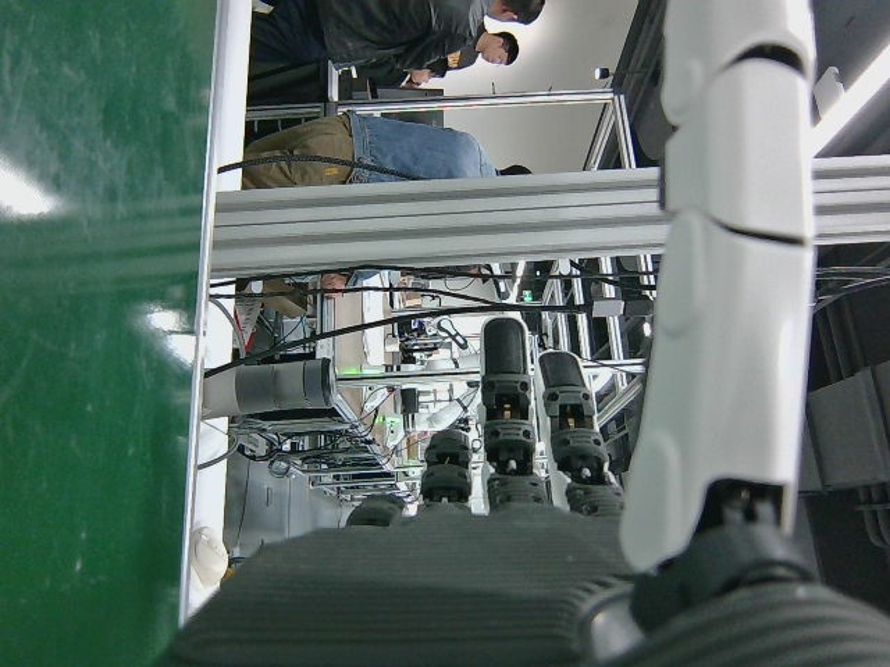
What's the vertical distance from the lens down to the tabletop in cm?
10.3 cm
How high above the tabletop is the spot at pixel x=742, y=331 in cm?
14.2 cm
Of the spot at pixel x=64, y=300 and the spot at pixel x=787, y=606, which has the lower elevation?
The spot at pixel x=64, y=300
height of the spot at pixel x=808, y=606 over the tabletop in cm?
14.2 cm
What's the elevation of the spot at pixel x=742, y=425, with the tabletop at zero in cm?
14.1 cm
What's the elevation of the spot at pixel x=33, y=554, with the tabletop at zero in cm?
0.0 cm
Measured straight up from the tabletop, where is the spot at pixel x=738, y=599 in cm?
13.6 cm
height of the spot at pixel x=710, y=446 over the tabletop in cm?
13.7 cm
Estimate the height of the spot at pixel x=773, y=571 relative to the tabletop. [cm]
14.1 cm
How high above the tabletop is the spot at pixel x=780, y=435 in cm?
14.5 cm
